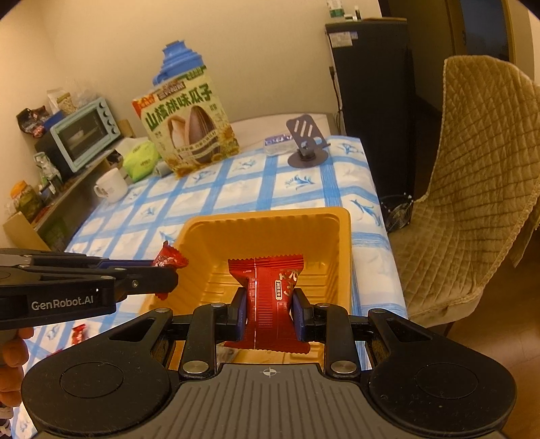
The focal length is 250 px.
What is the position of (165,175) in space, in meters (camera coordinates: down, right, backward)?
(-0.169, -0.300, -0.680)

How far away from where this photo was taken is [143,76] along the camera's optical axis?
1.072m

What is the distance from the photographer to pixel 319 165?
0.490m

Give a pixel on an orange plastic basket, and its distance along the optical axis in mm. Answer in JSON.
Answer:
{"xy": [270, 220], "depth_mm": 306}

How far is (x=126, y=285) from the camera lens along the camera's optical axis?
0.115m

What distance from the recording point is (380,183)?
993mm

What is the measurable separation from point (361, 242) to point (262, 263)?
21.2 cm

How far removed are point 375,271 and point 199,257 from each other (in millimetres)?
230

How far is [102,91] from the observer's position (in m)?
1.112

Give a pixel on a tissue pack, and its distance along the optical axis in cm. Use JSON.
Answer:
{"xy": [140, 164], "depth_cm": 71.3}

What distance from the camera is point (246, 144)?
0.674 meters

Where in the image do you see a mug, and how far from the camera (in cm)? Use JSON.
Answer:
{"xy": [111, 187], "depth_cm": 64.0}

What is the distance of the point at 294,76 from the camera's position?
1026mm

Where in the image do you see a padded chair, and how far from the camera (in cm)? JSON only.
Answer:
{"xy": [483, 189], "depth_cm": 46.0}

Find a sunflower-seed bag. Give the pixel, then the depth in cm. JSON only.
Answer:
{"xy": [189, 128], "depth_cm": 55.7}

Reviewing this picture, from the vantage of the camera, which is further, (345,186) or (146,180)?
(146,180)

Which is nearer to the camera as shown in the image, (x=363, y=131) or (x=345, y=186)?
(x=345, y=186)

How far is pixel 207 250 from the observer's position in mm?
349

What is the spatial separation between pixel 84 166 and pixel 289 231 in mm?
1336

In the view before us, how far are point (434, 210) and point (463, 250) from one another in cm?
19.1

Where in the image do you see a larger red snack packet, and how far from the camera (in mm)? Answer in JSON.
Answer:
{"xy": [270, 297], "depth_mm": 131}

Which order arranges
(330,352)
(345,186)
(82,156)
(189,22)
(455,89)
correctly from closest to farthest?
1. (330,352)
2. (345,186)
3. (455,89)
4. (189,22)
5. (82,156)

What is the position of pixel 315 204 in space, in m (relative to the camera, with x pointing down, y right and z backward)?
(-0.047, 0.074, -0.399)
